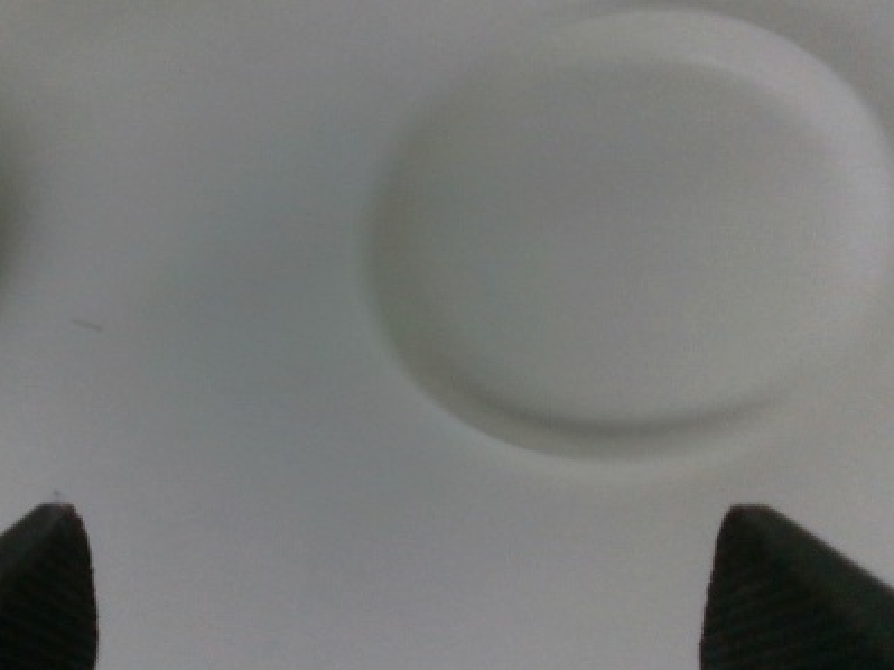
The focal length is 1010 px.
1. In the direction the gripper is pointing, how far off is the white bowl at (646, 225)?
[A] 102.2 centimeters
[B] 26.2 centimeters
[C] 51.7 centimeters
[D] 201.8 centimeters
B
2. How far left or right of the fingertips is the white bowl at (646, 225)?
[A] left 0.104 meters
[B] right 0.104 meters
B
